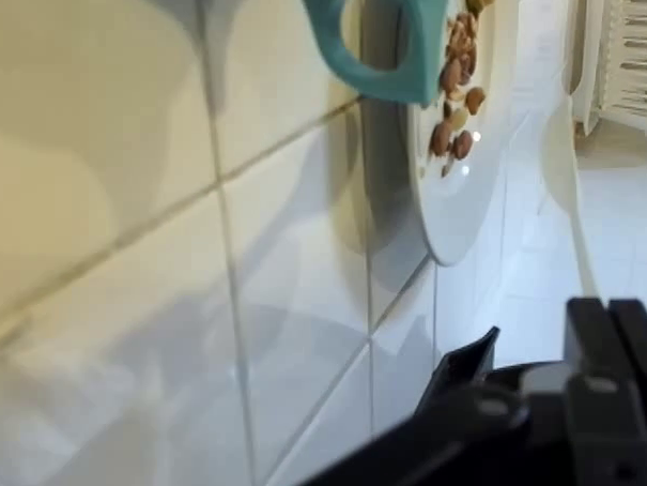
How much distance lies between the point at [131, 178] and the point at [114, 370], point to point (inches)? 2 in.
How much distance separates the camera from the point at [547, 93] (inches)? 33 in.
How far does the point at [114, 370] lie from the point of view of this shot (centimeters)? 19 cm.
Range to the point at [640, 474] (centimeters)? 9 cm.
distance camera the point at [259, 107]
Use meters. 0.24 m.
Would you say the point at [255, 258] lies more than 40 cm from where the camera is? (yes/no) No.
